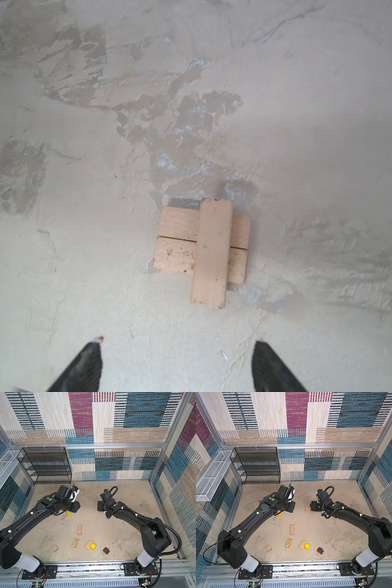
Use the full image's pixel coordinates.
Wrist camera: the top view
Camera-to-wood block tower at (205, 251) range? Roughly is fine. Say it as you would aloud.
one hundred ninety-two millimetres

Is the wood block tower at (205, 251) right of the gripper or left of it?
right

